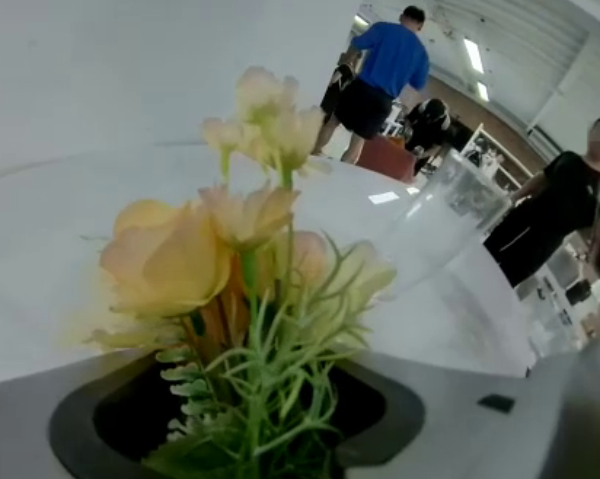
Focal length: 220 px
the point at (217, 115) z-depth	25.9 cm
deeper of the point at (42, 303) and the point at (86, 204)	the point at (86, 204)
excess range of the point at (367, 188) relative to the point at (51, 229)	29.7 cm
